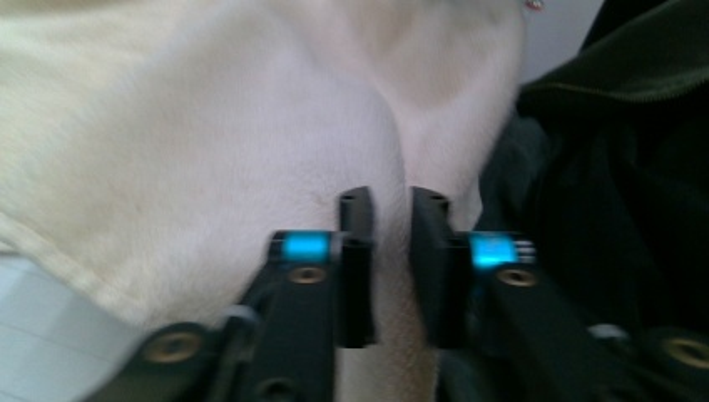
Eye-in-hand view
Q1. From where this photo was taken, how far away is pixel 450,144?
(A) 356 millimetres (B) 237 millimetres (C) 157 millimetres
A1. (C)

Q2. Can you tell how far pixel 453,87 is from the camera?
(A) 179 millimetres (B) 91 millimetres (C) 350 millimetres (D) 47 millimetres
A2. (A)

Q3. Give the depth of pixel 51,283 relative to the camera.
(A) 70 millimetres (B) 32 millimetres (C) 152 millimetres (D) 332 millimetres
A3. (C)

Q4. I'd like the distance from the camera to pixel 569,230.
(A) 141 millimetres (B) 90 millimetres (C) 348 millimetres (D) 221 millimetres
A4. (D)

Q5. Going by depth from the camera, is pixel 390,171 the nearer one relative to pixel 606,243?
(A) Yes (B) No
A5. (A)

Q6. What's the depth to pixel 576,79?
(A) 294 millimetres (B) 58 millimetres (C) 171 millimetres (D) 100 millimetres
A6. (A)

